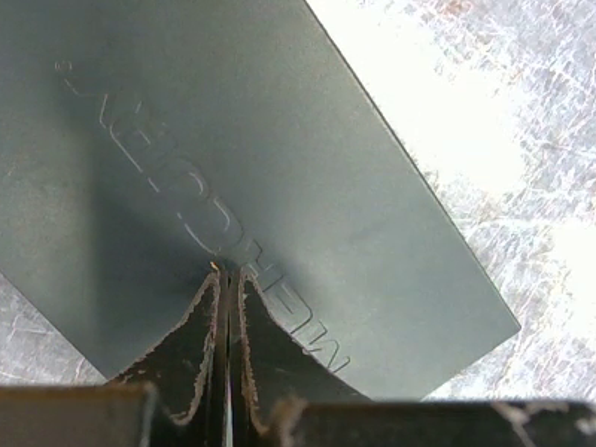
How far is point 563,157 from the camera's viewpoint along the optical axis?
0.623 feet

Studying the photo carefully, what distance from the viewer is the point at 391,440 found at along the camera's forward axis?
3.5cm

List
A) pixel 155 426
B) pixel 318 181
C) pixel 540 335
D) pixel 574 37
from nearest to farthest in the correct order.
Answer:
pixel 155 426 < pixel 318 181 < pixel 574 37 < pixel 540 335

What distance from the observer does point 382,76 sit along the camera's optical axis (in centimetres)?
17.0

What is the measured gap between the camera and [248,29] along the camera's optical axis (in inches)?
5.29

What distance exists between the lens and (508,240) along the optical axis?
0.639 feet

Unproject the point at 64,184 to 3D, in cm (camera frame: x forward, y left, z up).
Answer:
(13.6, 5.6, 1.0)

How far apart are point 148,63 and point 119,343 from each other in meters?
0.072

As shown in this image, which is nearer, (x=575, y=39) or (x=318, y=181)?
(x=318, y=181)

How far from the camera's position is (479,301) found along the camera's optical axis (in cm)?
16.8

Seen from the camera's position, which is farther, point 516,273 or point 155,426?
point 516,273

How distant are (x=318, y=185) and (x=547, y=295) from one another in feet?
0.331

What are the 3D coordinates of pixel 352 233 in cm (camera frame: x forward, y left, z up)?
(15.5, -1.4, -0.2)

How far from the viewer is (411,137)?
17.8cm

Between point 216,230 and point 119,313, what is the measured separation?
0.034m

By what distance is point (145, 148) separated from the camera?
0.450ft

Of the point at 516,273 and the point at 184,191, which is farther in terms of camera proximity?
the point at 516,273

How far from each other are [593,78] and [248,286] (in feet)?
0.411

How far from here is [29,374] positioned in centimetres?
17.3

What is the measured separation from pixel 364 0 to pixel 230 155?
2.38 inches

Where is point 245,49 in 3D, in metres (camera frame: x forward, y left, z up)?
(0.136, 0.013, 0.041)

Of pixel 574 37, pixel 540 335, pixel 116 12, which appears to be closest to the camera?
pixel 116 12

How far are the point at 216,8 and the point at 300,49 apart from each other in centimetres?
2.2
